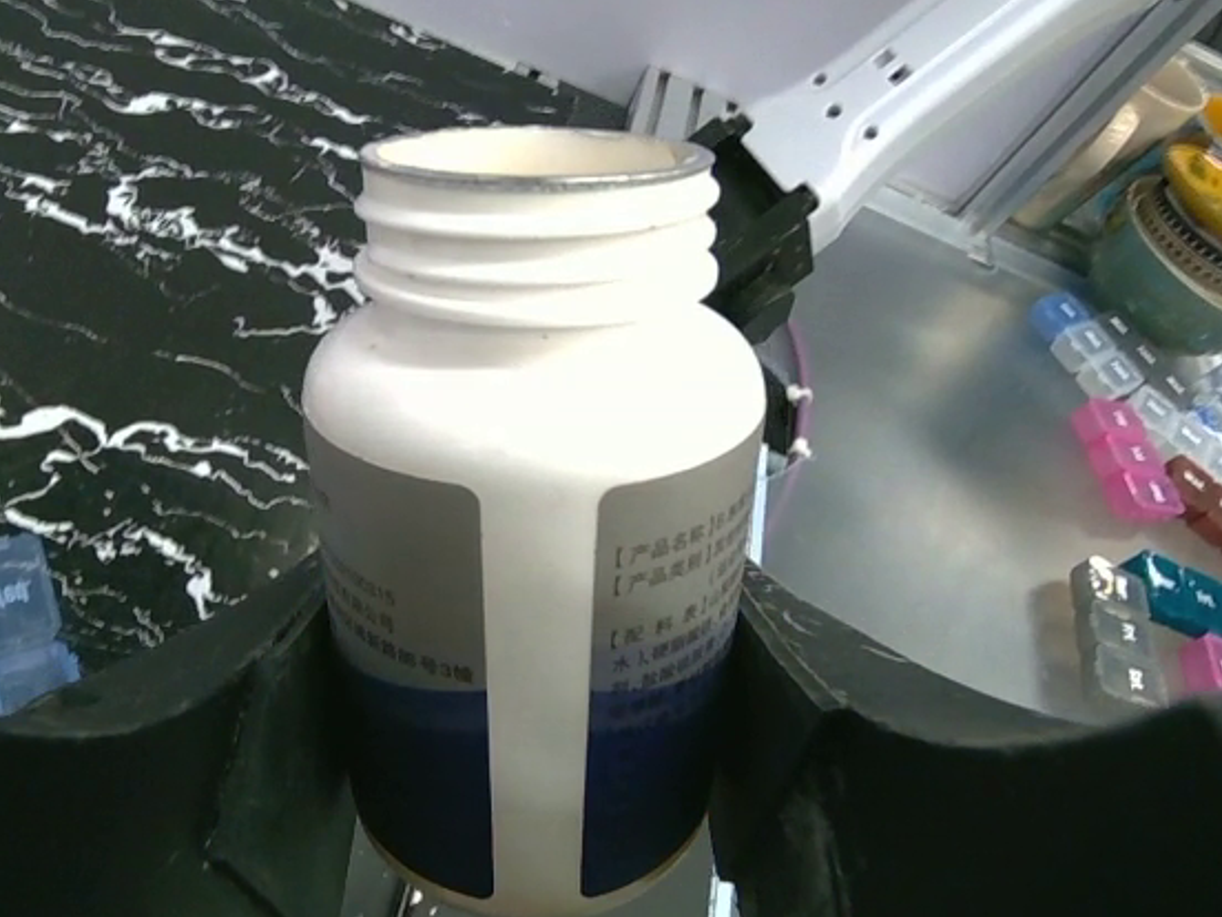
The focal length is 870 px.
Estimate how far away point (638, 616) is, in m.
0.08
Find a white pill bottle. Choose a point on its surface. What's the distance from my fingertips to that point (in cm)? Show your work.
Where the fingertips would meet: at (532, 545), depth ~ 14.9 cm
White pill bottle: at (532, 424), depth ~ 7.5 cm
Ahead = object depth - fingertip depth = 7.5 - 14.9 = -7.4 cm
Right of the fingertips ~ 0.1 cm
Down from the fingertips ~ -2.0 cm
Straight-line distance = sqrt(ahead**2 + right**2 + down**2) = sqrt((-7.4)**2 + 0.1**2 + (-2.0)**2) = 7.7 cm
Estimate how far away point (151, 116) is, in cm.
49.0
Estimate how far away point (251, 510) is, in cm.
38.2
